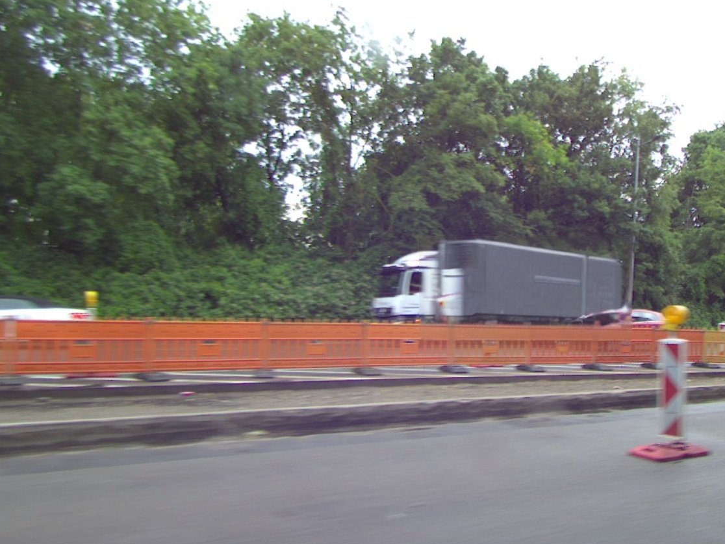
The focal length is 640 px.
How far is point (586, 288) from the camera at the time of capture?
26.3m

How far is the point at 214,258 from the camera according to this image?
29193 millimetres

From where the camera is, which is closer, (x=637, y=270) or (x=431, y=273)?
(x=431, y=273)

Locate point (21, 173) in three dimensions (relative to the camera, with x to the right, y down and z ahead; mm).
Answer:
(-11879, -3251, 24211)

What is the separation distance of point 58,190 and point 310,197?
13.5 metres

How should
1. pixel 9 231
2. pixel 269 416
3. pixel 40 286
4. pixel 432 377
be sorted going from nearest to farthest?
pixel 269 416 → pixel 432 377 → pixel 40 286 → pixel 9 231

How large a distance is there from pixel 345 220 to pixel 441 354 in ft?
58.3

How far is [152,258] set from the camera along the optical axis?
25.9 m

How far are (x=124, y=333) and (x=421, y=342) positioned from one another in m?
6.17

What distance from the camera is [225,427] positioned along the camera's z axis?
8194 millimetres

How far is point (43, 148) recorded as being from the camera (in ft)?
80.7

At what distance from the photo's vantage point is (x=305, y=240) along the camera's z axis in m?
31.1

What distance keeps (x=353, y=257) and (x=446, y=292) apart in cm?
778

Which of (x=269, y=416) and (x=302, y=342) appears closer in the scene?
(x=269, y=416)

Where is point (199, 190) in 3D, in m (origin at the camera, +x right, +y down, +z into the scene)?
(-8.22, -3.92, 34.13)

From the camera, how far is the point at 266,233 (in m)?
30.1

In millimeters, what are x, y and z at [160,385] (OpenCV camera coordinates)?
(-3491, 1900, 11461)

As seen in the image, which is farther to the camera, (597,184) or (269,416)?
(597,184)

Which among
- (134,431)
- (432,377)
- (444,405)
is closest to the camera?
(134,431)

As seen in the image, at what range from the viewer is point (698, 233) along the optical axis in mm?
37821

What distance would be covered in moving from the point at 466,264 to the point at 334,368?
1139cm

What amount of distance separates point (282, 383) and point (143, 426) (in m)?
4.55

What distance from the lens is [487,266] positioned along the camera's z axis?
2423cm
